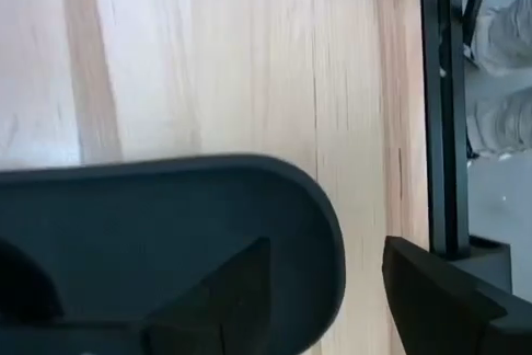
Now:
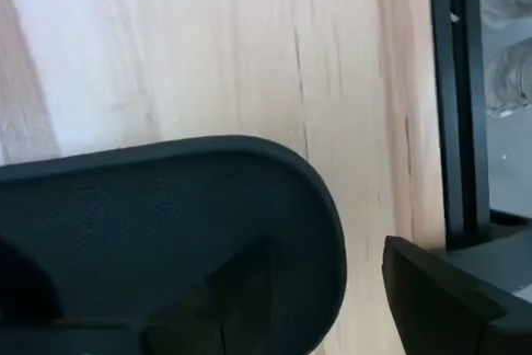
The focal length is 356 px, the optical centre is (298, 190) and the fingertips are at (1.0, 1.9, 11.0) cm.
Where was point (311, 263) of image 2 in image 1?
[315, 265]
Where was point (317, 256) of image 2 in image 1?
[321, 260]
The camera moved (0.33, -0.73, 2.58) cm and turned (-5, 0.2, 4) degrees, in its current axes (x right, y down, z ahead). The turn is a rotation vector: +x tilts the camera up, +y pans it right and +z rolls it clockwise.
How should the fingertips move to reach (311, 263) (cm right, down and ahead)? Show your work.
In image 1: (315, 265)
Lens distortion: small
Corrected for the turn = (315, 265) rotated by (5, -0.2, -4) degrees = (318, 232)
Parallax in y = 232 - 263 = -31 px
Pixels from centre = 232 - 190 = 42 px
Depth = (focal length * move down - pixels from centre * move ahead) / parallax = (356 * (-0.73) - 42 * 2.58) / (-31) = (-259.88 - 108.36) / (-31) = -368.24 / (-31) = 11.9 cm
Right of the camera = (x - centre x) * depth / focal length = (311 - 298) * 11.9 / 356 = 0.4 cm
Down from the camera = (y - centre y) * depth / focal length = (263 - 190) * 11.9 / 356 = 2.4 cm
From the fingertips = (right, down, depth) - fingertips = (0.4, 2.4, 11.9) - (1.0, 1.9, 11.0) = (-0.6, 0.5, 0.9) cm
If I closed now, would that point be between the fingertips? maybe
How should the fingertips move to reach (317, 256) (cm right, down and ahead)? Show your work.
In image 1: (321, 260)
Lens distortion: small
Corrected for the turn = (321, 260) rotated by (5, -0.2, -4) degrees = (323, 227)
Parallax in y = 227 - 256 = -29 px
Pixels from centre = 227 - 190 = 37 px
Depth = (focal length * move down - pixels from centre * move ahead) / parallax = (356 * (-0.73) - 37 * 2.58) / (-29) = (-259.88 - 95.46) / (-29) = -355.34 / (-29) = 12.3 cm
Right of the camera = (x - centre x) * depth / focal length = (317 - 298) * 12.3 / 356 = 0.7 cm
Down from the camera = (y - centre y) * depth / focal length = (256 - 190) * 12.3 / 356 = 2.3 cm
From the fingertips = (right, down, depth) - fingertips = (0.7, 2.3, 12.3) - (1.0, 1.9, 11.0) = (-0.3, 0.4, 1.3) cm
If I closed now, would that point be between the fingertips? maybe
